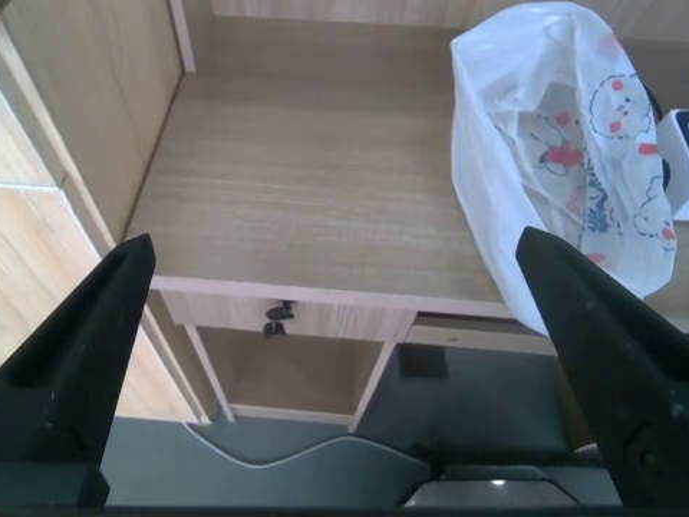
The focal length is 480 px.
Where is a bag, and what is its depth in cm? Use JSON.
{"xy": [563, 144], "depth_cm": 56.3}
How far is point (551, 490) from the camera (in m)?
1.003
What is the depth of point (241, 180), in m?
0.535
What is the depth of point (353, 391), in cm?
98.0
